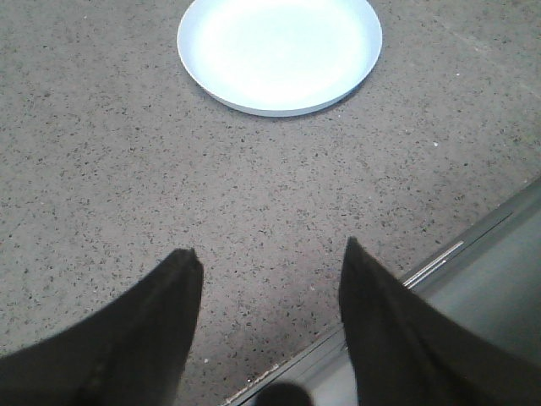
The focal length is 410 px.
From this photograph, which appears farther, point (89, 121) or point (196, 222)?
point (89, 121)

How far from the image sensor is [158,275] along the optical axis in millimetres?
100

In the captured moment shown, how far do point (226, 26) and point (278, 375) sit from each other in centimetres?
31.0

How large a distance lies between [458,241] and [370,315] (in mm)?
221

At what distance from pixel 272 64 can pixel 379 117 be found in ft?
0.355

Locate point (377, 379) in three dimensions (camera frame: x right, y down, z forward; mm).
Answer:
(24, 44, 94)

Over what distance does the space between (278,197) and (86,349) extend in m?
0.247

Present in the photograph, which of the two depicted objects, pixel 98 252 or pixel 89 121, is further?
pixel 89 121

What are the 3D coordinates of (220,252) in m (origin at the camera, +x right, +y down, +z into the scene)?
(-0.036, 0.048, 0.291)

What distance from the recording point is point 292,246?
0.959 ft

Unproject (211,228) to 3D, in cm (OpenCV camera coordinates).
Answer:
(-4.3, 3.2, 30.0)

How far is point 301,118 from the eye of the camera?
350mm

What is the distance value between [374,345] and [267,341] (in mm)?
179

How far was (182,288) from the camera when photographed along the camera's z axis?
10.6cm

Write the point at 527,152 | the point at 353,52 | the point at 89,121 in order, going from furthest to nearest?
the point at 353,52
the point at 89,121
the point at 527,152

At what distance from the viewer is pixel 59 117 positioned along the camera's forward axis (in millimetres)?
355

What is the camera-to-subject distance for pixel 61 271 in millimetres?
287

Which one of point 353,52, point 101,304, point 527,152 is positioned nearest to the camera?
point 101,304

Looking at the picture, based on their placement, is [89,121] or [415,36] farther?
[415,36]

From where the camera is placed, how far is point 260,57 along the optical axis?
38.2cm

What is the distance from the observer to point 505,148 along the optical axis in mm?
330

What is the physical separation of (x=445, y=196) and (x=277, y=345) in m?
0.163

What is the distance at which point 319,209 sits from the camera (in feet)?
1.006
